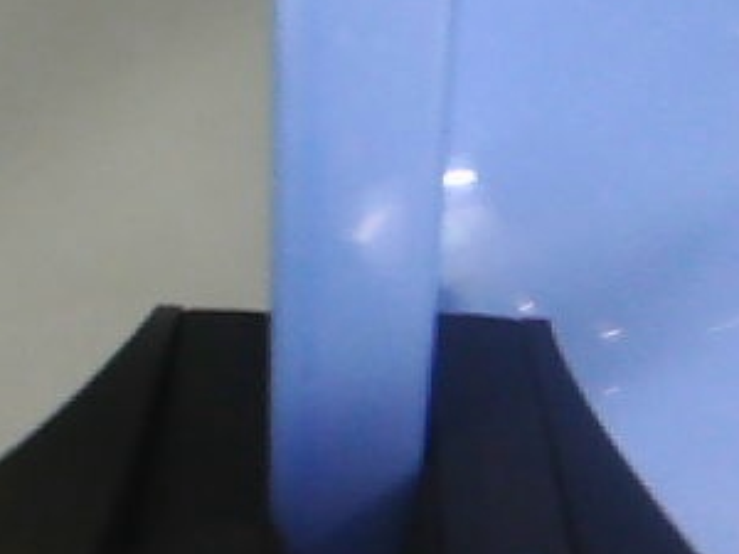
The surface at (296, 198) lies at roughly 9 cm from the camera.
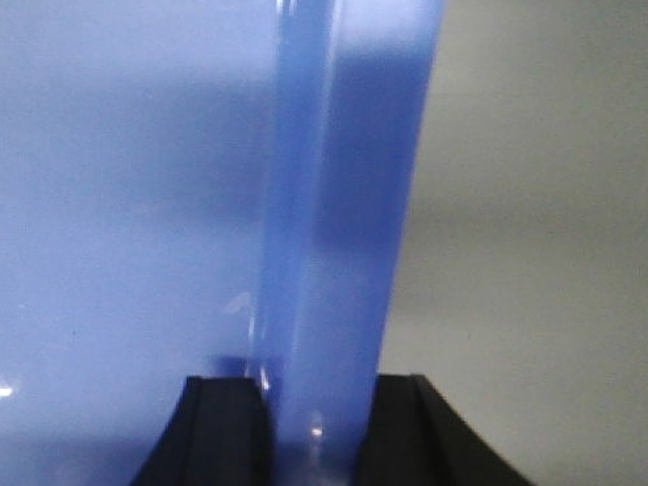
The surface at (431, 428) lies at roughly 9 cm from the camera.
